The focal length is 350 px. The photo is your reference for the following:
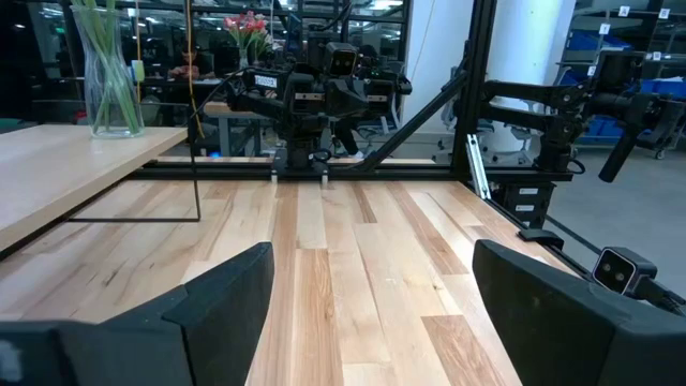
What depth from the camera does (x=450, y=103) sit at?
0.85 m

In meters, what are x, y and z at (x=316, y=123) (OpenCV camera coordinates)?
(-0.058, -0.146, 0.698)

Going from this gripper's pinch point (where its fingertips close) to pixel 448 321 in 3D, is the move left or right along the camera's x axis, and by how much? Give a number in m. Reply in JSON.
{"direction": "right", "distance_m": 0.099}

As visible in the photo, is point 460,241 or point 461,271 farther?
point 460,241

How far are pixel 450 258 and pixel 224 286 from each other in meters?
0.45

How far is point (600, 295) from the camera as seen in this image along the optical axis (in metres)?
0.07

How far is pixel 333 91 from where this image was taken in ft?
1.84

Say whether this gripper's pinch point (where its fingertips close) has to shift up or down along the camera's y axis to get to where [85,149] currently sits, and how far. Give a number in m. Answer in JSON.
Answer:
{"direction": "up", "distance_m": 0.071}

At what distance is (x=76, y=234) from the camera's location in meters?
0.50

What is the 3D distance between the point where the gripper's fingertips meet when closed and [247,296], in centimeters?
4.3

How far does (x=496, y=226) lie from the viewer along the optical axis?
59.1cm

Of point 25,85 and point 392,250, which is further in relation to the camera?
point 25,85

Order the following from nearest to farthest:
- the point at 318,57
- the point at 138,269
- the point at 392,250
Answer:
the point at 138,269, the point at 392,250, the point at 318,57

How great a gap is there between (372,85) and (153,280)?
448 millimetres

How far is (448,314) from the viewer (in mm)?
376

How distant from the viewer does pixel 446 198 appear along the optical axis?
0.71 meters

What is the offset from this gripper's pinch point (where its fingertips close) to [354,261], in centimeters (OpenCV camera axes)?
(0.2, 6.9, 36.4)

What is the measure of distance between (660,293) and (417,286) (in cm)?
25.2

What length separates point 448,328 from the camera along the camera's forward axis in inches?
14.03

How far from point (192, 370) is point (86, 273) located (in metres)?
0.46

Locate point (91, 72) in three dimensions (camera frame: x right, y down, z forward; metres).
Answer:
(-0.305, -0.149, 0.413)

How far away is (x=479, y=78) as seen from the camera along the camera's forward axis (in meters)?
0.74

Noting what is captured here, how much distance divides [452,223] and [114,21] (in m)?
0.56

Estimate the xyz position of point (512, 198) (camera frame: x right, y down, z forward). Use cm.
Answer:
(41.5, 0.6, 85.7)

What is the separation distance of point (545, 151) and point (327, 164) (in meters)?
0.55

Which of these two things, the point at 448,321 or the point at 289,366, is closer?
the point at 289,366

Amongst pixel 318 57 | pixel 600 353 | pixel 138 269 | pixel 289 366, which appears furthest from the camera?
pixel 318 57
